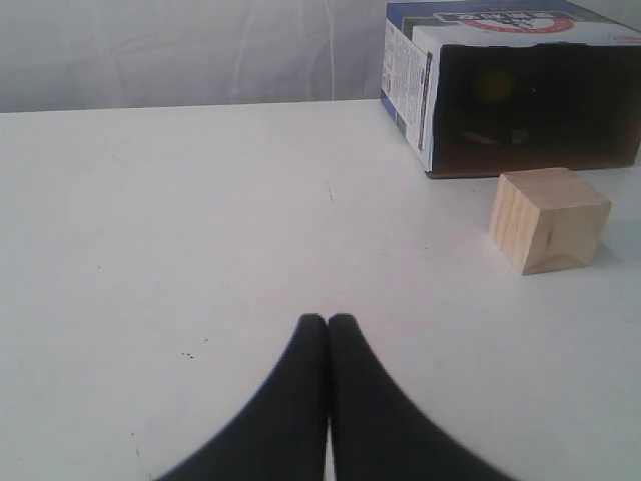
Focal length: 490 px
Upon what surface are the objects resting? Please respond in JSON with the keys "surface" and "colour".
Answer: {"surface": "flat tabletop", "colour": "white"}
The box at (521, 160) closer than 30 cm to the lens? Answer yes or no.
Answer: no
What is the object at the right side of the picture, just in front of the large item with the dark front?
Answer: A light wooden block
What's the range from the camera to the surface at (441, 67)?
Answer: Looking through the camera, the surface at (441, 67) is about 43.6 cm away.
Which is the far one, the point at (495, 86) or the surface at (213, 290)?
Answer: When the point at (495, 86) and the surface at (213, 290) are compared by camera distance, the farther is the point at (495, 86).
How far would I have to move to get from the box at (521, 160) to the cube at (548, 217) in a straight line?
Answer: A string stretched from the box at (521, 160) to the cube at (548, 217) would measure 18.3 cm.
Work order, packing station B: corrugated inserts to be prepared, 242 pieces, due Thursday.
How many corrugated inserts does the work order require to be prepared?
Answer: The work order requires 242 pieces to be prepared.
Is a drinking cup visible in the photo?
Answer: No, there is no drinking cup visible in the photo.
